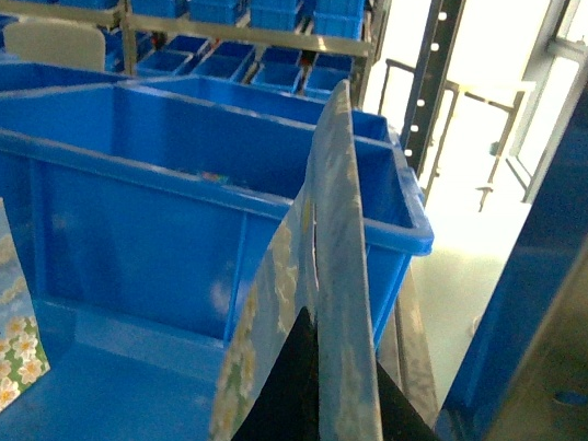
the spot at <527, 383> further than 100 mm from cam
=> Yes
Which is the more faraway one, the spot at <218, 224> or the spot at <585, 227>?
=> The spot at <218, 224>
In this photo, does the spot at <27, 433> lie less than 600 mm from the point the shot was taken from?
=> Yes
What's the depth to the spot at <560, 275>?
=> 164 mm
Determine whether the spot at <199, 84> or the spot at <572, 299> is closer to the camera.
=> The spot at <572, 299>
